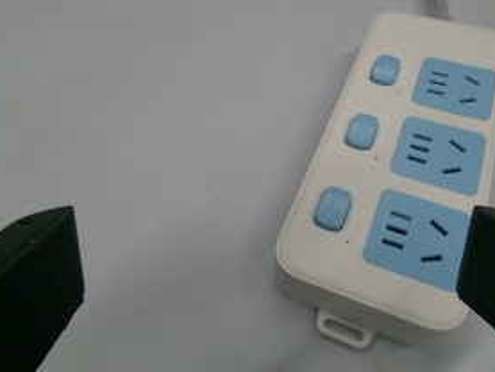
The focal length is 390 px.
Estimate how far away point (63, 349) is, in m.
0.164
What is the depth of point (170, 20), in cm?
26.7
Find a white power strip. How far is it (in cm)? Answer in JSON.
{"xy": [370, 245], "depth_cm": 14.5}
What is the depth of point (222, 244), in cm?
18.3
